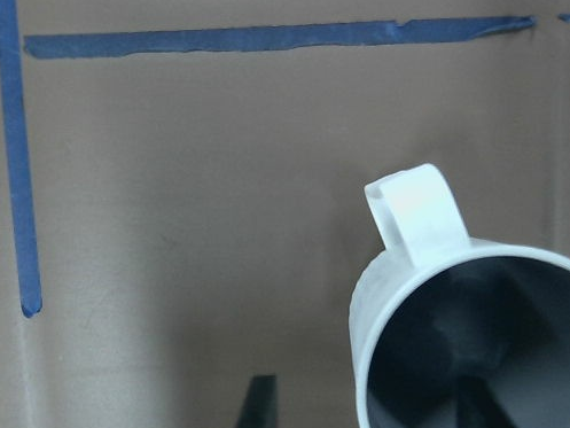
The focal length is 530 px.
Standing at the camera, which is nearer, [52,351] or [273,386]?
[273,386]

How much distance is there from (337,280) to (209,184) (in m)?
0.071

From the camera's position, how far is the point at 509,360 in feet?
0.702

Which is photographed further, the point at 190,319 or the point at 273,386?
the point at 190,319

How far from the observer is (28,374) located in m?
0.246

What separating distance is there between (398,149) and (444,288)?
0.063m

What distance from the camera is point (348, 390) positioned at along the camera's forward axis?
237mm

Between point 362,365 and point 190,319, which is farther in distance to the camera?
point 190,319

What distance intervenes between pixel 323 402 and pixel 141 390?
0.273 feet

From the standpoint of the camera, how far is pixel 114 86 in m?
0.237

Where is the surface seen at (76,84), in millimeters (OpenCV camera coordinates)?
(-90, -56, 238)

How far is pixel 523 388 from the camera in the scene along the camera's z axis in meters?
0.195

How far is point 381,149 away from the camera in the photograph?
0.757ft

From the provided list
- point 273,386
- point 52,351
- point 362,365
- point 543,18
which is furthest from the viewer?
point 52,351

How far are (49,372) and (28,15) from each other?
157mm

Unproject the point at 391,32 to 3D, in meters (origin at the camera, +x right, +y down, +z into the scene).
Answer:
(0.046, -0.077, 0.228)

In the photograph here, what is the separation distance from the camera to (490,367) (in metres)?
0.221

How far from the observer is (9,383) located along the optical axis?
0.811 feet

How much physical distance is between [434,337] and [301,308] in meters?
0.059

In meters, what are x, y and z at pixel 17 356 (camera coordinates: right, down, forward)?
(-0.121, 0.065, 0.246)

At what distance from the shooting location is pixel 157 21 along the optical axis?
0.234 metres

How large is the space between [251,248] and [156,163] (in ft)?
0.182

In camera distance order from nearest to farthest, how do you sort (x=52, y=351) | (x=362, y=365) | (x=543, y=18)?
(x=362, y=365)
(x=543, y=18)
(x=52, y=351)
